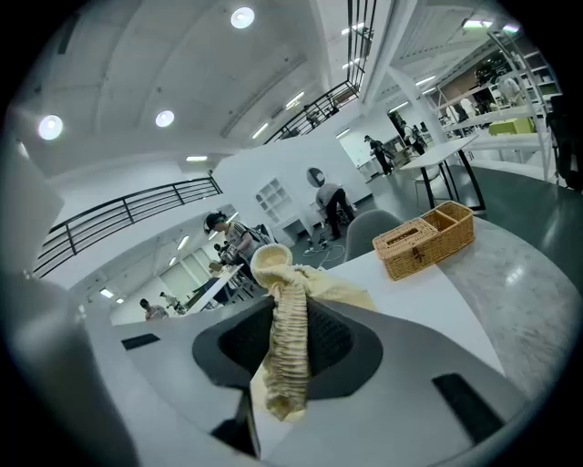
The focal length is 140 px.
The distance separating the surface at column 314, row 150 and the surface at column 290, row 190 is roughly 1.29 m.
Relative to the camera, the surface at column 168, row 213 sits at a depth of 2.78 m.
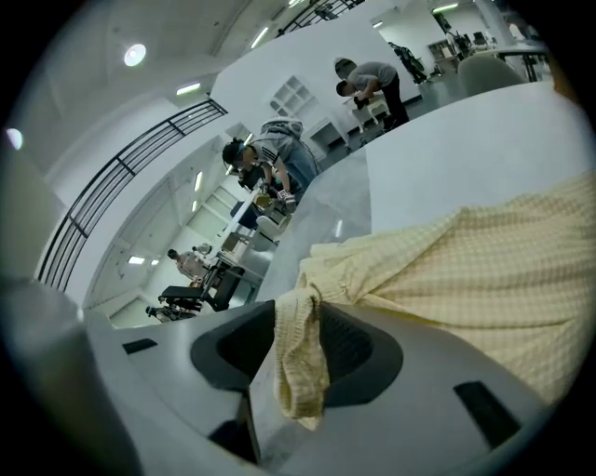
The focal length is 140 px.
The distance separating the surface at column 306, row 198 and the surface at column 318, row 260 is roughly 0.26 m.
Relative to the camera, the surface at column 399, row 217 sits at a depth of 0.15 m.
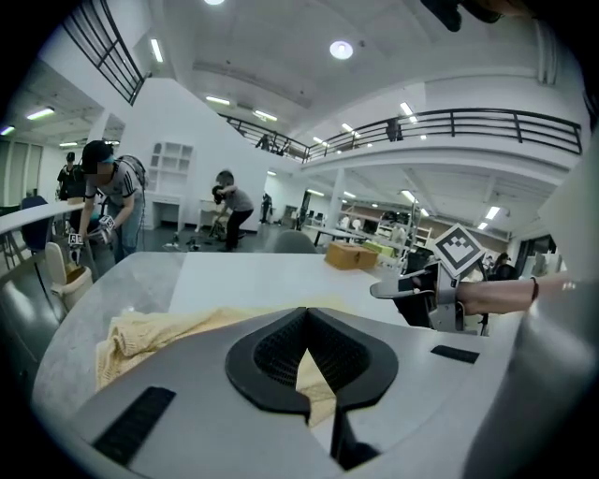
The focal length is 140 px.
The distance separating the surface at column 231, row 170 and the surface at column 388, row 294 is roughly 3.91 m.
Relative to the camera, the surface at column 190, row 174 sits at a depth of 2.53 m.
